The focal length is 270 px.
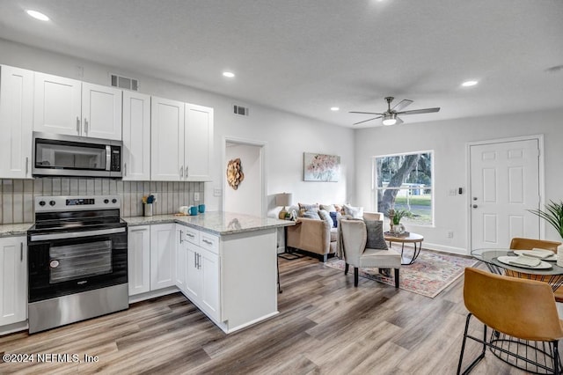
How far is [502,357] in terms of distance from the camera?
2.07 m

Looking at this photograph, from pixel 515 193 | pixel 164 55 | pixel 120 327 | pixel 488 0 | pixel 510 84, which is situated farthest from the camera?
pixel 515 193

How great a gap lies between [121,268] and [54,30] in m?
2.37

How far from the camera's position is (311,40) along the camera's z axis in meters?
2.64

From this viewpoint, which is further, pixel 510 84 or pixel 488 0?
pixel 510 84

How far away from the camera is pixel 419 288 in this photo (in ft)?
11.3

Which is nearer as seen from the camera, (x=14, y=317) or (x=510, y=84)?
(x=14, y=317)

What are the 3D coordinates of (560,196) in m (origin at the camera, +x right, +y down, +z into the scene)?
(4.63, 0.15, 4.44)

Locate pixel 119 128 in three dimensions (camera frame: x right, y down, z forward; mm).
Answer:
(-1839, -673, 3033)

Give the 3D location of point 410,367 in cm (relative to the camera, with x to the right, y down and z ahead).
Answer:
(94, 132, 196)

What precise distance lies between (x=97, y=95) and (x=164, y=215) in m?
1.57

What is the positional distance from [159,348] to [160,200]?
6.32 feet

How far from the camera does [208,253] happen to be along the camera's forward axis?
99.6 inches

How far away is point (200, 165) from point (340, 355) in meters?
2.76

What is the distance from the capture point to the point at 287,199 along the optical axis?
4844 mm

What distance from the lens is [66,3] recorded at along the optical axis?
211cm

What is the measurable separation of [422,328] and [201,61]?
3625 millimetres

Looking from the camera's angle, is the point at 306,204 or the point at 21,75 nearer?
the point at 21,75

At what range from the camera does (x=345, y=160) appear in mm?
6668

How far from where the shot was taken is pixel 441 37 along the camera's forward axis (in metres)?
2.51

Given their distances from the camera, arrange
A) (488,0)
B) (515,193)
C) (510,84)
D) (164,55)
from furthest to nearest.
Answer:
(515,193)
(510,84)
(164,55)
(488,0)

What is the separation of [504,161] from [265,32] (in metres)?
5.06

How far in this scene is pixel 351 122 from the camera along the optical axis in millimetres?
6102
